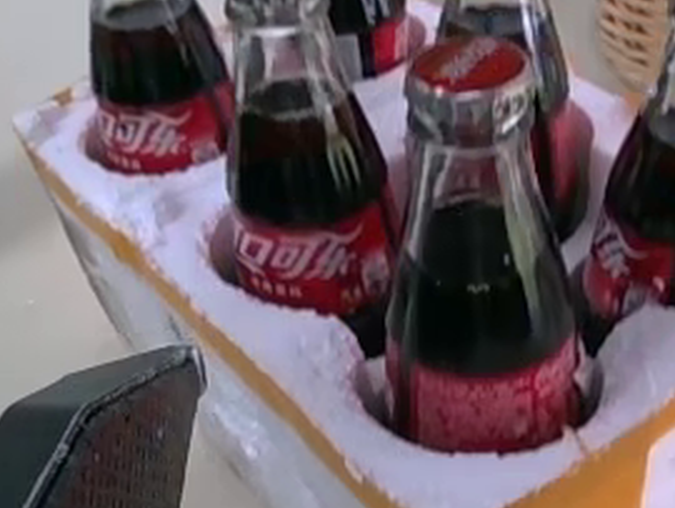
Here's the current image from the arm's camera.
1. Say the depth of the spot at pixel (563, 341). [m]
0.235
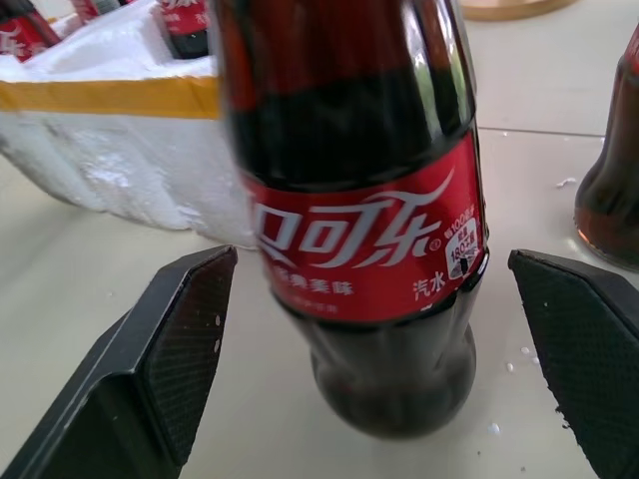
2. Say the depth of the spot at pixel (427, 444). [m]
0.134
